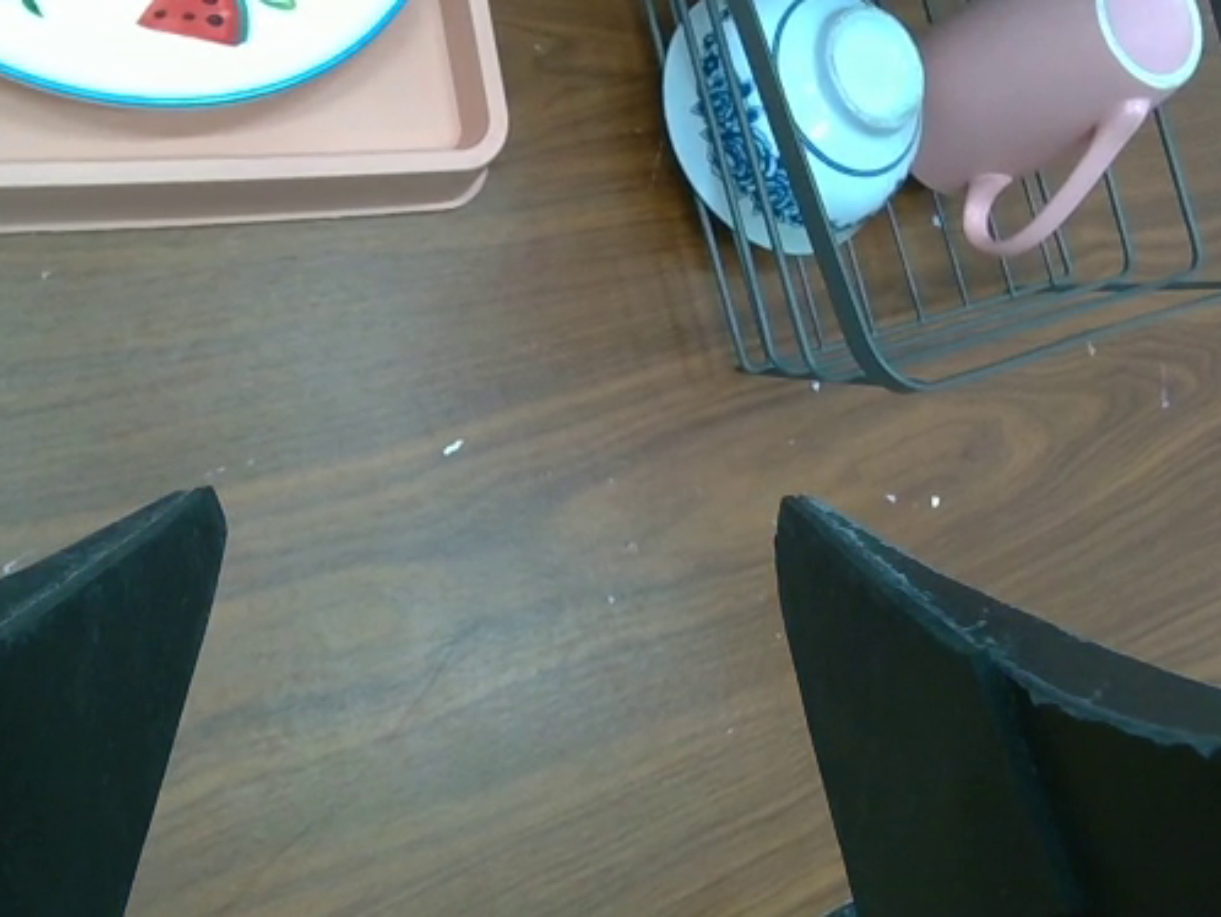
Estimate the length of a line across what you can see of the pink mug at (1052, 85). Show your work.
True size ≈ 8.2 cm
Edges: (971, 4), (1118, 151)
Size in pixels = √((1118 − 971)² + (151 − 4)²) = 208 px
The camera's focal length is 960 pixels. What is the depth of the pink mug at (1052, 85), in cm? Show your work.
Distance = focal length × true size / size in pixels = 960 × 8.2 / 208 = 37.8 cm
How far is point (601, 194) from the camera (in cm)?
39.7
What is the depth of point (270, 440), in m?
0.331
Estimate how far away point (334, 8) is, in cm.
32.8
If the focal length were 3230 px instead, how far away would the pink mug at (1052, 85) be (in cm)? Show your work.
Distance = focal length × true size / size in pixels = 3230 × 8.2 / 208 = 127.3 cm
